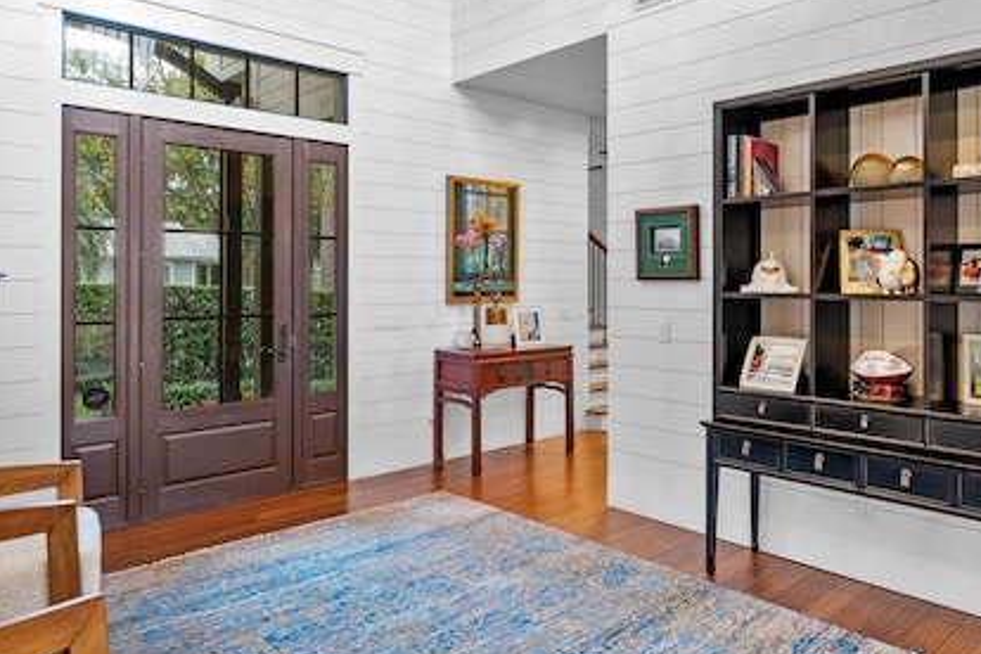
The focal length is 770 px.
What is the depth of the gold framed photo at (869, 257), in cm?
333.4
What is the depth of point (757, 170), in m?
3.590
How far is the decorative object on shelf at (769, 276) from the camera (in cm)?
354.3
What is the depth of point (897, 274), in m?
3.139
